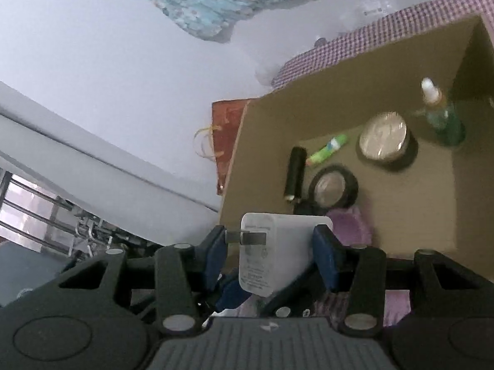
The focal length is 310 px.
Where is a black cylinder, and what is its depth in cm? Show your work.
Location: (296, 172)
Edge pixels: (291, 203), (299, 146)
Span in pixels = sqrt((299 - 291)^2 + (203 - 146)^2) = 58 px
True span: about 7.9 cm
Depth = focal length * true span / span in pixels = 310 * 7.9 / 58 = 42.2 cm
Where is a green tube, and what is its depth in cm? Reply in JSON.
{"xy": [327, 147], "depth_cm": 38.9}
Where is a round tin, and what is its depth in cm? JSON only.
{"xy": [385, 139], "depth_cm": 29.7}
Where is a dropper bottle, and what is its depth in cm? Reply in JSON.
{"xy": [442, 116], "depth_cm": 24.4}
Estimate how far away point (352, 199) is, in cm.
34.0
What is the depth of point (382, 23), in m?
0.432
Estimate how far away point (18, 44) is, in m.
0.603
